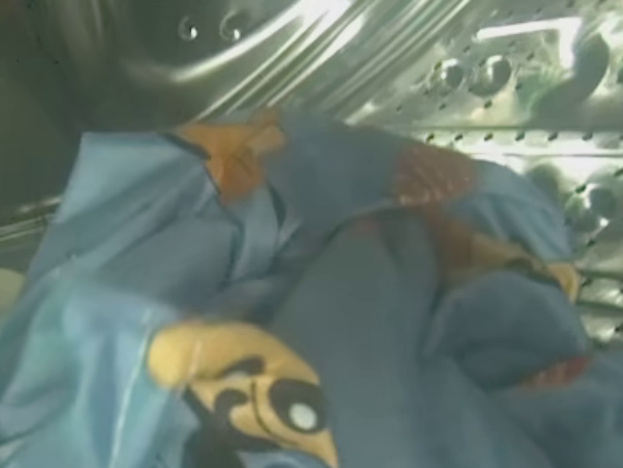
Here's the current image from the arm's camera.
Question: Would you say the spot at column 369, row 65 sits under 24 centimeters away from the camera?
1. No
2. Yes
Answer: 1

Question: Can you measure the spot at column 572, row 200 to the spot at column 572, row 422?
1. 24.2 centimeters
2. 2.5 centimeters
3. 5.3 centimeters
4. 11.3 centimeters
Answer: 4

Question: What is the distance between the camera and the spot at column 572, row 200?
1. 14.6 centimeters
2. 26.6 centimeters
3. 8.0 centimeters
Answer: 2

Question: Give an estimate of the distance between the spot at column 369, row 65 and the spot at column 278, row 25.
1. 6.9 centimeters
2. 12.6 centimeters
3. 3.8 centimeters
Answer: 3

